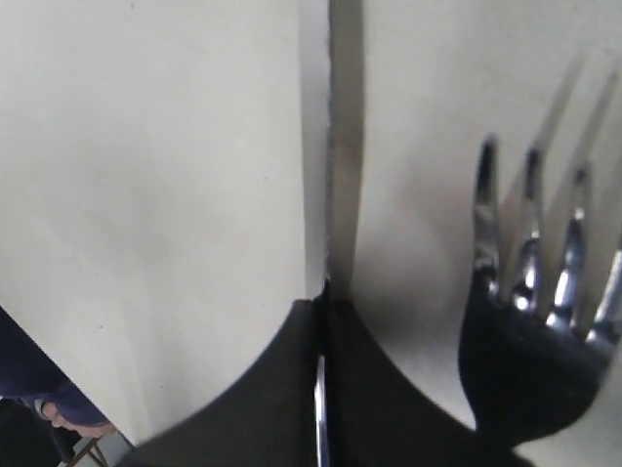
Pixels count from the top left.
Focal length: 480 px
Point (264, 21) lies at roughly 9.9 cm from the camera.
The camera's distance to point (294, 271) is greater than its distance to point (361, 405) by 6.1 cm.
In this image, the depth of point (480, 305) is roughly 9.7 cm.
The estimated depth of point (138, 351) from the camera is 25.3 cm.
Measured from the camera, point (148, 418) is 29.5 cm away.
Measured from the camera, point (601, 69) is 6.5 cm away.
